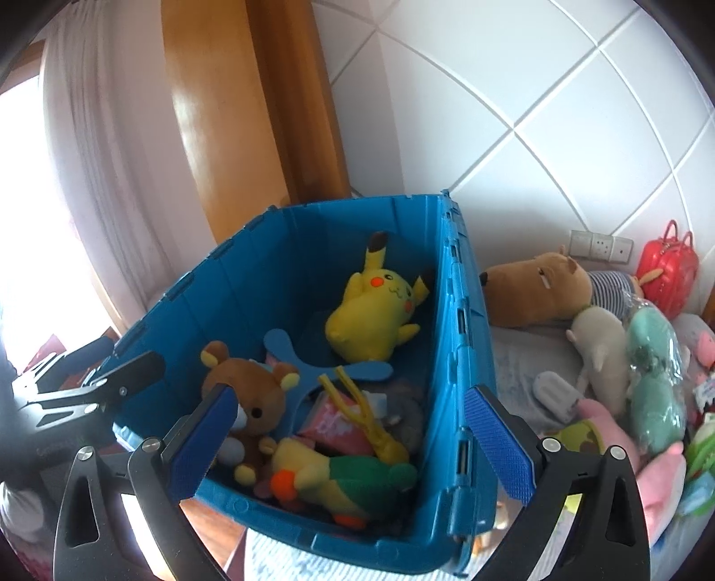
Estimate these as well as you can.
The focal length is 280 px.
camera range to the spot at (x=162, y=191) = 0.90 m
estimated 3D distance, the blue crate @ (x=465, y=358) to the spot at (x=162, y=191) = 1.26 m
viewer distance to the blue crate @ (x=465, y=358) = 0.17 m
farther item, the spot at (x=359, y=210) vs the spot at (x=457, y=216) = The spot at (x=359, y=210)
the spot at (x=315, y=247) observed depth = 0.64 m
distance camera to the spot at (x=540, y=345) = 0.50 m
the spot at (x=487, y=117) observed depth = 0.48 m
